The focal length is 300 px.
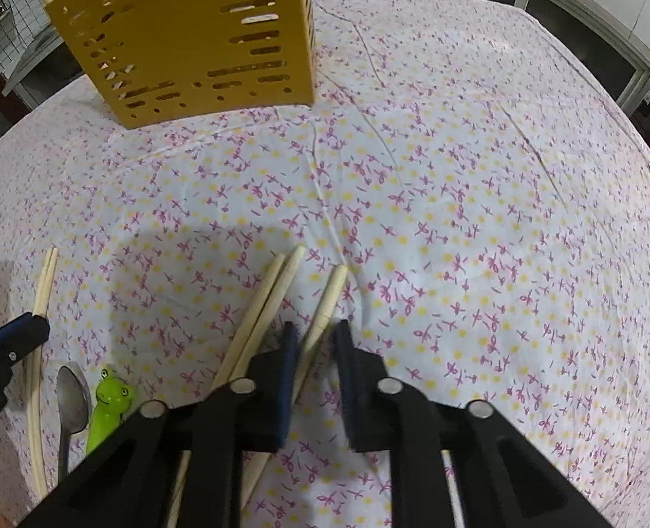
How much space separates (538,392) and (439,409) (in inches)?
3.40

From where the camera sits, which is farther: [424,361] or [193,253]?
[193,253]

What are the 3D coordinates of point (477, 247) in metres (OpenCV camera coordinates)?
(0.076, -0.007, 0.135)

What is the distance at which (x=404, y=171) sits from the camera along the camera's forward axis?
0.15 meters

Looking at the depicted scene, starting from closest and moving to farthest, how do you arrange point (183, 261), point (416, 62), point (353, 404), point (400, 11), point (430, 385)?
point (353, 404)
point (430, 385)
point (183, 261)
point (416, 62)
point (400, 11)

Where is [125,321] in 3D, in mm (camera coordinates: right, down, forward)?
(-105, 32, 131)

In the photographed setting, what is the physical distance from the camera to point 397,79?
17.8cm

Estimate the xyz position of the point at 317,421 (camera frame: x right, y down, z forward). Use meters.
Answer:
(-0.003, 0.067, 0.115)

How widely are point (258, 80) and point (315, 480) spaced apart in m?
0.21

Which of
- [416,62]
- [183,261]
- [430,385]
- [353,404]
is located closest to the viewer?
[353,404]

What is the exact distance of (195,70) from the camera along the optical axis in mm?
143

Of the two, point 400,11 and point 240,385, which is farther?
point 400,11

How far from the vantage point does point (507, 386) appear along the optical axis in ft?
0.37

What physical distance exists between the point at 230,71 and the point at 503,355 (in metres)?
0.21

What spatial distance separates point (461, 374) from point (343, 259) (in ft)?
0.25

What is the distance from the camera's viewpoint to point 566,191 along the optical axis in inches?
5.64

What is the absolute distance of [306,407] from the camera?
0.12 m

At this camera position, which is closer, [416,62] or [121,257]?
[121,257]

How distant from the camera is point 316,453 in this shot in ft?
0.36

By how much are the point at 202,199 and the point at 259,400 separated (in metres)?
0.12

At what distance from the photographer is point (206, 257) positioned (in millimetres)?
141

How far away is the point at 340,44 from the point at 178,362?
25.1cm

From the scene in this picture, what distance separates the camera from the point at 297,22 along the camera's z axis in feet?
0.39
